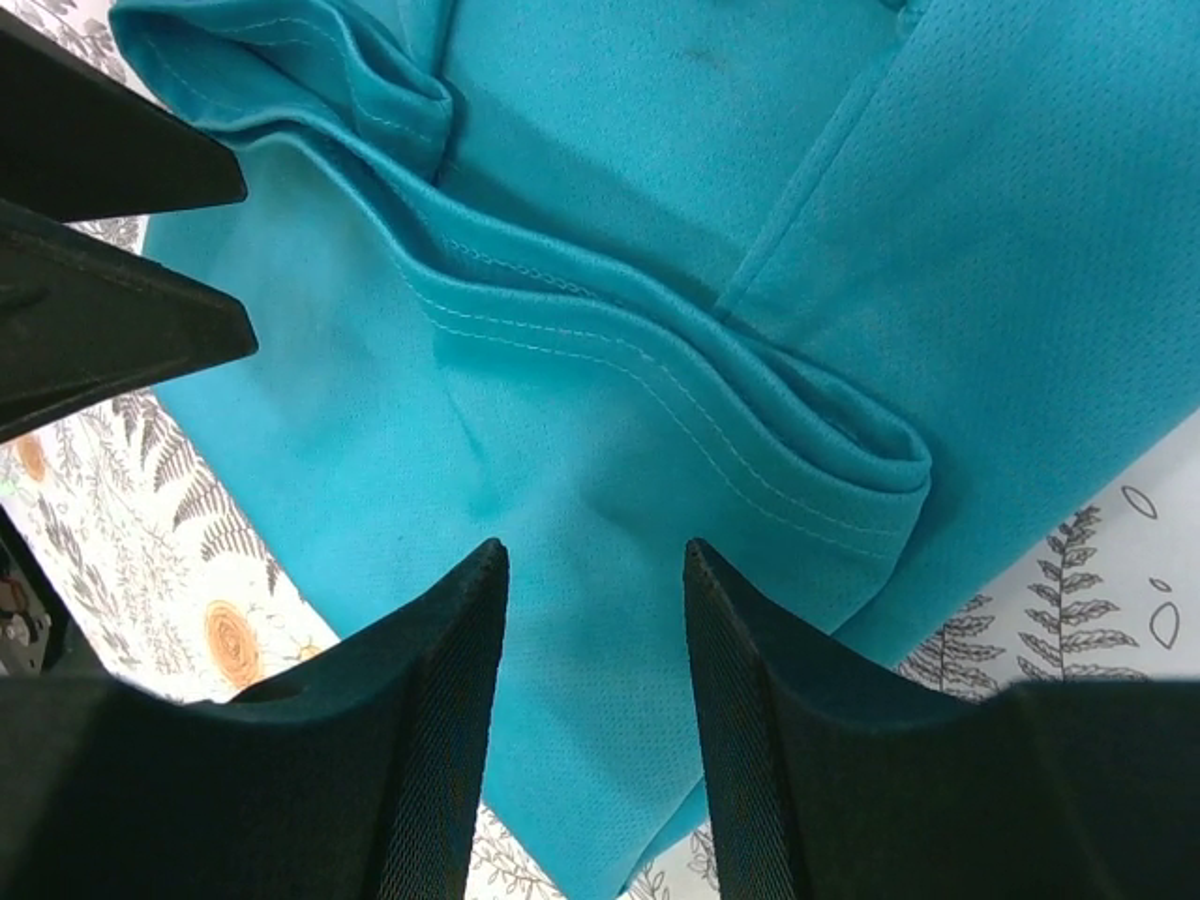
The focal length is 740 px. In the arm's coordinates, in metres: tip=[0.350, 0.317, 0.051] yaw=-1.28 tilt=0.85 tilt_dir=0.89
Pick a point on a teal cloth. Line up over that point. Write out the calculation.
Teal cloth: pixel (814, 285)
Spot straight below the gripper: (638, 530)
Gap right in the image ≈ 0.035 m
Gap up in the image ≈ 0.053 m
Image right, in the arm's axes = (cos(yaw), sin(yaw)) = (cos(-1.28), sin(-1.28)) = (0.287, -0.958)
Image up, in the arm's axes = (-sin(yaw), cos(yaw)) = (0.958, 0.287)
Move = gap right * image right + gap up * image up = 0.035 * (0.287, -0.958) + 0.053 * (0.958, 0.287) = (0.061, -0.018) m
Target = tip + move = (0.350, 0.317) + (0.061, -0.018) = (0.411, 0.299) m
Length of the move = sqrt(0.061^2 + (-0.018)^2) = 0.064 m
Lined up before the move (within 0.02 m)? 0.064 >= 0.02, so no
